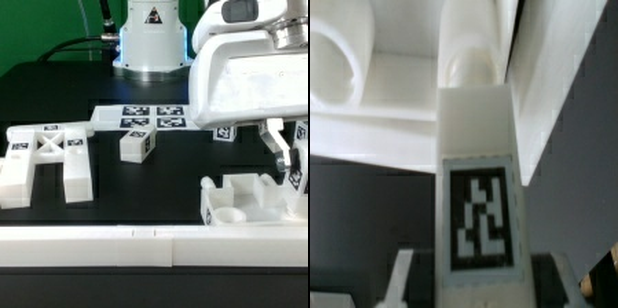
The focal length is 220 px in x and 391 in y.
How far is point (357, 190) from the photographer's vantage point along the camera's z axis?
20.1 centimetres

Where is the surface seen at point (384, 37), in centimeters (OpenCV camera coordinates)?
(-4.7, -3.7, 12.7)

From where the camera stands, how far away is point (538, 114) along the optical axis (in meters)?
0.121

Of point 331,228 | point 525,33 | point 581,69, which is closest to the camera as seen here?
point 525,33

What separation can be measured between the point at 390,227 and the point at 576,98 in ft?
0.624

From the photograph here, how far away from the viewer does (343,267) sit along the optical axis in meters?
0.280

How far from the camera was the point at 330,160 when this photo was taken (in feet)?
0.590

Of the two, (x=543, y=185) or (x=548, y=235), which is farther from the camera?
(x=548, y=235)

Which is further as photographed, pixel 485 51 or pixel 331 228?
pixel 331 228

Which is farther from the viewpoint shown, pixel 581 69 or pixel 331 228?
pixel 331 228

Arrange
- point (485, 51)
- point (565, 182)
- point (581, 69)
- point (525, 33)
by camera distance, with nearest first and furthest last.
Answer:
point (485, 51)
point (525, 33)
point (581, 69)
point (565, 182)

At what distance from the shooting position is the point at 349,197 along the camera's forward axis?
20.6 centimetres

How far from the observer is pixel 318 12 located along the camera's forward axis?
9.3cm

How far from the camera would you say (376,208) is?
0.216m

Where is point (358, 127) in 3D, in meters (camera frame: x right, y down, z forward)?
(-0.060, -0.008, 0.122)

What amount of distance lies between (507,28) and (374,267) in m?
0.252

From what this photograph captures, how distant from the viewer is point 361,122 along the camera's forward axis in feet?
0.401

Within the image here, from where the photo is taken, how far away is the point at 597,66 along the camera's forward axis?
14.3 centimetres

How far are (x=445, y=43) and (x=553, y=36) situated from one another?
49 mm

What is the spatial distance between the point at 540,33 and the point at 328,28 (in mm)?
95

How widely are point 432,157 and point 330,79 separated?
0.060 metres

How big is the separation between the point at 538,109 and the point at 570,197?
0.398 ft

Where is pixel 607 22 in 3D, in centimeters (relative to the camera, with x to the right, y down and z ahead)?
(8.4, -4.3, 12.9)
